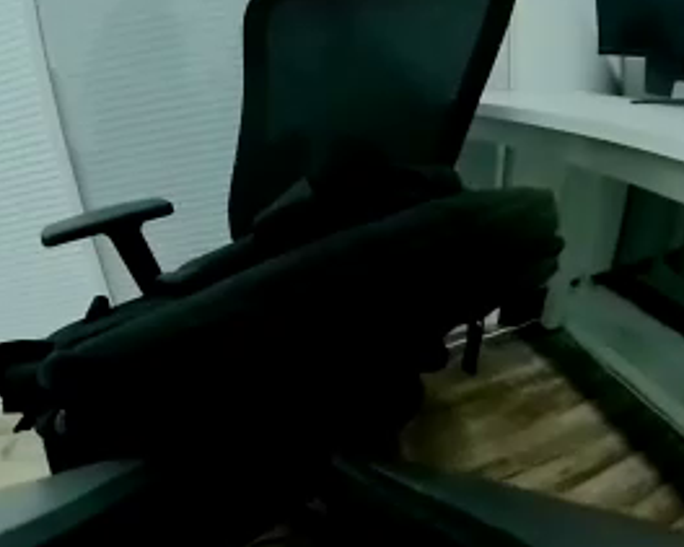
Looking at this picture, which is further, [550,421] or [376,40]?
[550,421]

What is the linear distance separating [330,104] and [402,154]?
0.154m

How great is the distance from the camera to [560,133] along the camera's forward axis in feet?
1.815

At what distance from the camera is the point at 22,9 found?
60.0cm

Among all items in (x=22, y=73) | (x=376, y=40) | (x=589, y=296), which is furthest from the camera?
(x=589, y=296)

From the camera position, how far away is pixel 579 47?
3.669 feet

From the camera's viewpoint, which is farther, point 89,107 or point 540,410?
point 540,410

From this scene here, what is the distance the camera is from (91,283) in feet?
3.077

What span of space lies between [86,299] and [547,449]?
4.365 ft

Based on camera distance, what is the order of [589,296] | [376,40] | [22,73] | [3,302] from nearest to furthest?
[376,40]
[22,73]
[3,302]
[589,296]

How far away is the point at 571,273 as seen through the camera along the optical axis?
137.3 cm

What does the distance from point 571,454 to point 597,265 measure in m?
0.928

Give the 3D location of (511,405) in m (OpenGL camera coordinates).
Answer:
(0.509, -0.386, -1.145)

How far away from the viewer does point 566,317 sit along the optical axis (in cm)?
144.0

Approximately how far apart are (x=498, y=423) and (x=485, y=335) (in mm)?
403

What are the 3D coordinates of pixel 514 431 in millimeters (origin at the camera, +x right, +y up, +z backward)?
(488, -433, -1063)

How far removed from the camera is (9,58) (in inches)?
24.98

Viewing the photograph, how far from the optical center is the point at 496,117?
674mm

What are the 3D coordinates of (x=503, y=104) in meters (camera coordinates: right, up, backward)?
(0.298, 0.292, -0.671)

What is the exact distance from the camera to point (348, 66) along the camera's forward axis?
555mm

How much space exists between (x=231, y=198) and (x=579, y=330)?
1.289 meters

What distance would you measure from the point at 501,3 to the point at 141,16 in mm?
766
